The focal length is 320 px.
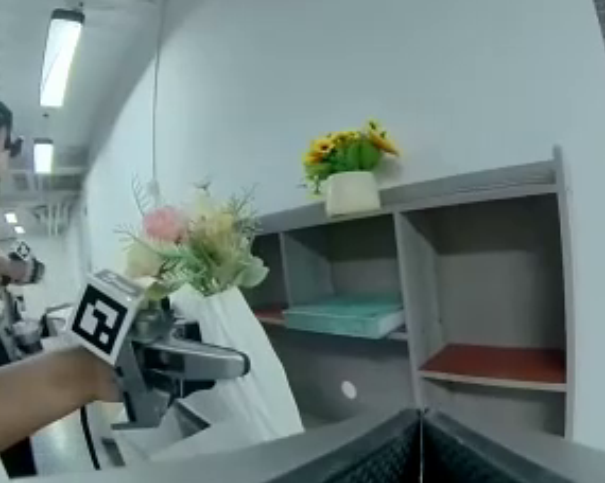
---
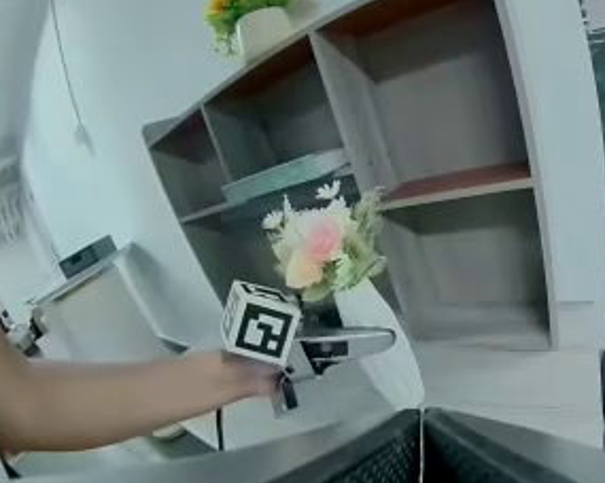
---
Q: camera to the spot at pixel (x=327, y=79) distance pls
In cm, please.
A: 42.6
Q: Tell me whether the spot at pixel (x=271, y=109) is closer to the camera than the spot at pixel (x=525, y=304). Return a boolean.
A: false
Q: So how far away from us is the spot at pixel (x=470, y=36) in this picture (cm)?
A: 37.3
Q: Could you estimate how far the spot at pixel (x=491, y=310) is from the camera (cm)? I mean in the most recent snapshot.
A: 51.8
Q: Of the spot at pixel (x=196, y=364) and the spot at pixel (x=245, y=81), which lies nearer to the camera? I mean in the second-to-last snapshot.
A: spot at pixel (x=196, y=364)
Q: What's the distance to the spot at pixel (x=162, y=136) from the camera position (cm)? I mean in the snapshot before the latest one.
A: 165.3
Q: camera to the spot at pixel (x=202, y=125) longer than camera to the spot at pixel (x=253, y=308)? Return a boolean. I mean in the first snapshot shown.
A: true
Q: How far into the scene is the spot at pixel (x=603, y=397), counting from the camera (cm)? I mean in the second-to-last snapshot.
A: 32.2
